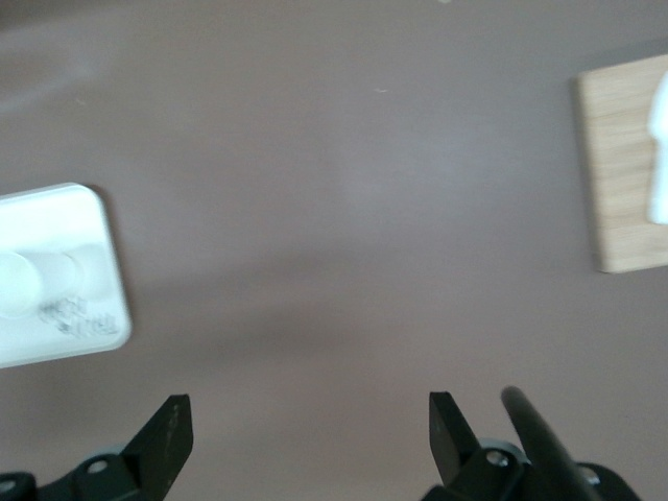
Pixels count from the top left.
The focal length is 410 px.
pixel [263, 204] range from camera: 51.1 centimetres
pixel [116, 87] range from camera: 50.9 centimetres
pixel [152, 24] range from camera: 49.7 centimetres
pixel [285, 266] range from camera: 51.7 centimetres
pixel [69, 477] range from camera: 10.1 centimetres
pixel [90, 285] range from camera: 53.7 centimetres
